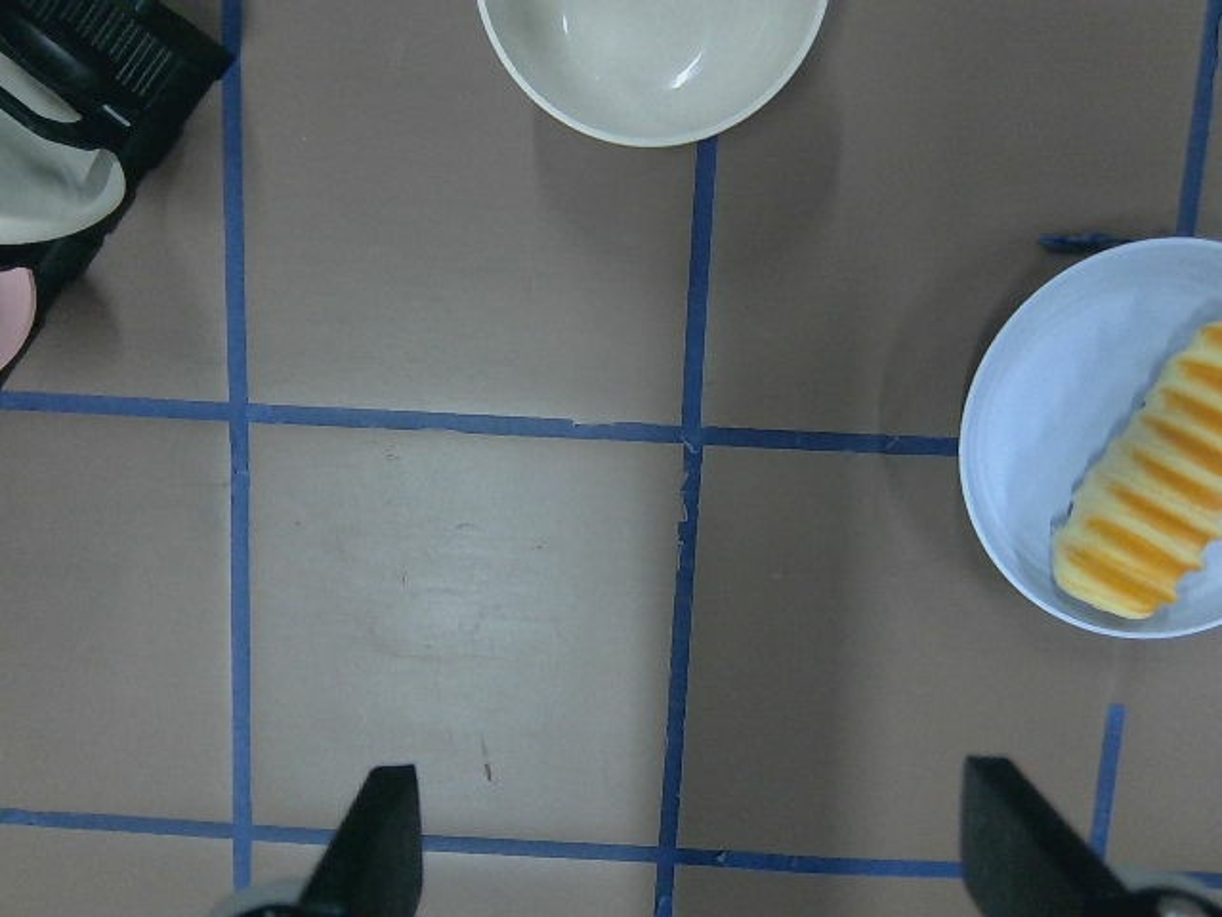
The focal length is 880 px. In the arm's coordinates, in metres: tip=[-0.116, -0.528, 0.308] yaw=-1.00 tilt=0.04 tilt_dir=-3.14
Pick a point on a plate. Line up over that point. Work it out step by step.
Plate: at (1075, 362)
Going straight down, the gripper lands at: (651, 489)
Gap right in the picture ~ 0.219 m
Gap up in the picture ~ 0.066 m
Picture right, in the arm's axes = (cos(yaw), sin(yaw)) = (cos(-1.00), sin(-1.00)) = (0.540, -0.841)
Picture up, in the arm's axes = (-sin(yaw), cos(yaw)) = (0.841, 0.540)
Move = gap right * picture right + gap up * picture up = 0.219 * (0.540, -0.841) + 0.066 * (0.841, 0.540) = (0.174, -0.149) m
Target = tip + move = (-0.116, -0.528) + (0.174, -0.149) = (0.058, -0.677) m
Length of the move = sqrt(0.174**2 + (-0.149)**2) = 0.229 m
Lined up before the move (within 0.02 m)? 0.229 >= 0.02, so no
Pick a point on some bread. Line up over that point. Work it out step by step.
Bread: at (1142, 520)
Going straight down, the gripper lands at: (651, 489)
Gap right in the picture ~ 0.237 m
Gap up in the picture ~ -0.010 m
Picture right, in the arm's axes = (cos(yaw), sin(yaw)) = (cos(-1.00), sin(-1.00)) = (0.540, -0.841)
Picture up, in the arm's axes = (-sin(yaw), cos(yaw)) = (0.841, 0.540)
Move = gap right * picture right + gap up * picture up = 0.237 * (0.540, -0.841) + (-0.010) * (0.841, 0.540) = (0.120, -0.205) m
Target = tip + move = (-0.116, -0.528) + (0.120, -0.205) = (0.004, -0.733) m
Length of the move = sqrt(0.120**2 + (-0.205)**2) = 0.238 m
Lined up before the move (within 0.02 m)? 0.238 >= 0.02, so no
